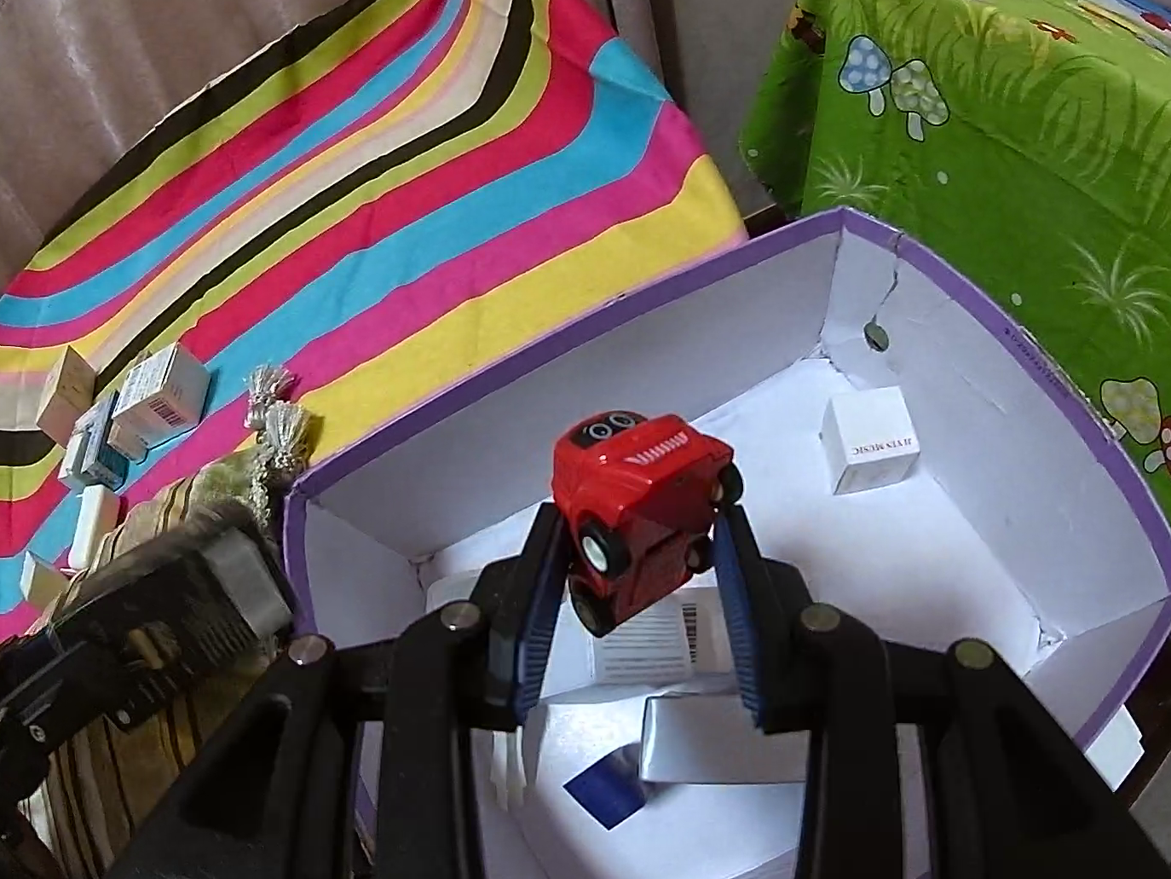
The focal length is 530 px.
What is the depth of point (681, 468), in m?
0.10
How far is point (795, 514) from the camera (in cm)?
26.5
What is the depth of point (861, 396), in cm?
25.2
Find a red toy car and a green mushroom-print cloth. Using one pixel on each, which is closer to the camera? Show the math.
Red toy car: at (644, 507), depth ≈ 9.8 cm
Green mushroom-print cloth: at (1062, 149), depth ≈ 22.6 cm
Comparison: 9.8 < 22.6
Closer to the camera: red toy car
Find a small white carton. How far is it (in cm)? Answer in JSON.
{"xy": [870, 443], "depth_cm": 23.8}
